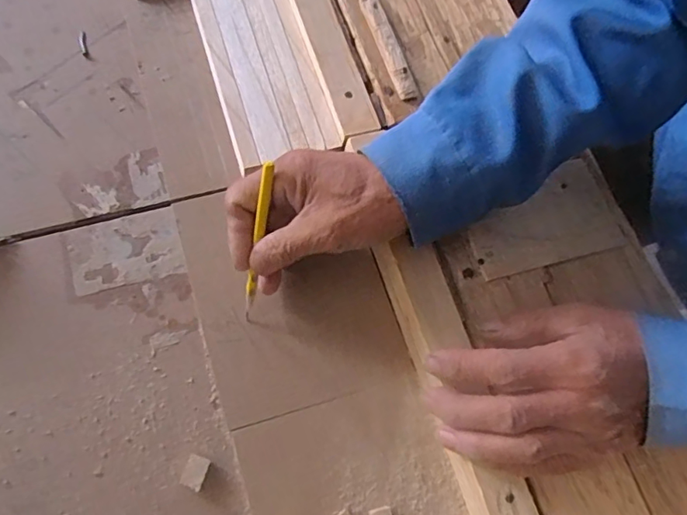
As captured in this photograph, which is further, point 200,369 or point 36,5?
point 36,5

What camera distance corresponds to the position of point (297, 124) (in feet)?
1.37

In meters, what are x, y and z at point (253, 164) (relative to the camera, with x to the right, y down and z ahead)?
(-0.069, -0.071, 0.398)

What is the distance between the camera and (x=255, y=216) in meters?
0.34

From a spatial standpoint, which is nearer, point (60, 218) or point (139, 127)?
point (60, 218)

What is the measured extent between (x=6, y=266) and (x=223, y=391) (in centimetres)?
18.4

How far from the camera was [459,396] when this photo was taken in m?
0.34

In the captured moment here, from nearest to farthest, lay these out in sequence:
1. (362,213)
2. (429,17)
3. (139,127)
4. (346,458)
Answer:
(362,213), (346,458), (139,127), (429,17)

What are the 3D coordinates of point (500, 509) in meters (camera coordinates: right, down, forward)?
(0.097, 0.157, 0.338)

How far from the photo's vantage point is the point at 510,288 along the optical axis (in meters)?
0.39

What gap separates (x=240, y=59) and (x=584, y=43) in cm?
25.2

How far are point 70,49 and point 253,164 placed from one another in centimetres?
19.8

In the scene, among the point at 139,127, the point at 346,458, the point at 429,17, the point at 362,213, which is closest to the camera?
the point at 362,213

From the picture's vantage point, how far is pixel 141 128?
16.69 inches

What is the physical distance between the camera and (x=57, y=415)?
0.34 metres

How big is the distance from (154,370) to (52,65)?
0.896 ft

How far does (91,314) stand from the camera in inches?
14.49

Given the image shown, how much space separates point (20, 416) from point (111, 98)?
0.847 feet

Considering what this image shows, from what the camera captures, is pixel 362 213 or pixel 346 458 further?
pixel 346 458

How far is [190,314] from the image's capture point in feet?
1.25

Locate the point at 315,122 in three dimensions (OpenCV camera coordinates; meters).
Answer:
(-0.023, -0.108, 0.421)

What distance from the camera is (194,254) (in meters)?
0.40

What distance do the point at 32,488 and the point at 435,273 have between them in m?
0.31
